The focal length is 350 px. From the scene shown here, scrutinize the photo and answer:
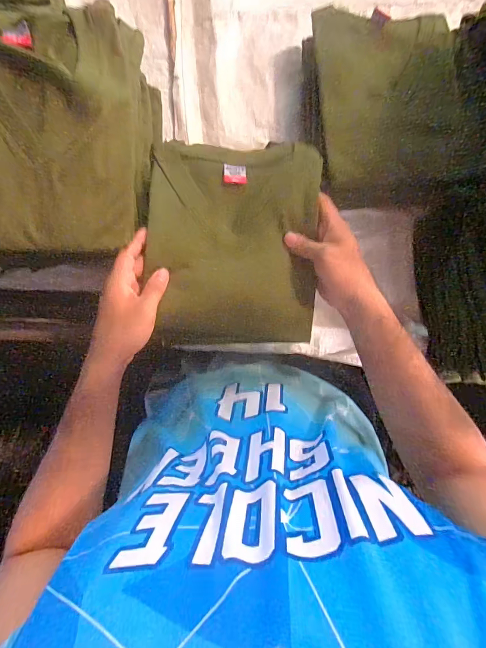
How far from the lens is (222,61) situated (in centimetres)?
58.2

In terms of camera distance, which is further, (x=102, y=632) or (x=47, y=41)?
(x=47, y=41)

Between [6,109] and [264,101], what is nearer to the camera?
[6,109]

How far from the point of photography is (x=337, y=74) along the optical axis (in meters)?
0.520

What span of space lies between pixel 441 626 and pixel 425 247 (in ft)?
1.744

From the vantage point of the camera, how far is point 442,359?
56.8 cm

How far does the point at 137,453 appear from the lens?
0.463 m

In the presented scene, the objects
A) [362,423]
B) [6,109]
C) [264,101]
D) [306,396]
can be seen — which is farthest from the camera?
[264,101]

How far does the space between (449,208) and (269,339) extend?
0.356 meters

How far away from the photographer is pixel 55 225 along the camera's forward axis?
1.240ft

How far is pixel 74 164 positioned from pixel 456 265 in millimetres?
544

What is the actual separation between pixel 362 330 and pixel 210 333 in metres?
0.190

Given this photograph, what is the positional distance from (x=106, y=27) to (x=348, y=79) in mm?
351

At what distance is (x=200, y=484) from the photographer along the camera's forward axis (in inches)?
12.24

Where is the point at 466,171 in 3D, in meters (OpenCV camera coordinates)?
(0.330, -0.227, 0.526)

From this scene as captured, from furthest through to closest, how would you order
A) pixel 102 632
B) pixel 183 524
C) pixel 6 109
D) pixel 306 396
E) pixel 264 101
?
pixel 264 101 > pixel 306 396 > pixel 6 109 > pixel 183 524 > pixel 102 632

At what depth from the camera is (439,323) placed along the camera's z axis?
1.888 feet

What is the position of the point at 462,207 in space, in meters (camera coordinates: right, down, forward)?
(0.325, -0.174, 0.530)

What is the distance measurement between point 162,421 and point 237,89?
56.6cm

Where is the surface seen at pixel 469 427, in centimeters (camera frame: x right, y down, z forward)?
(25.1, 11.4, 41.5)

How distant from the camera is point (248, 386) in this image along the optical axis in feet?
1.557

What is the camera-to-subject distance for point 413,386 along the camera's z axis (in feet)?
1.387

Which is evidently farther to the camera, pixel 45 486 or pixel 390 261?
pixel 390 261
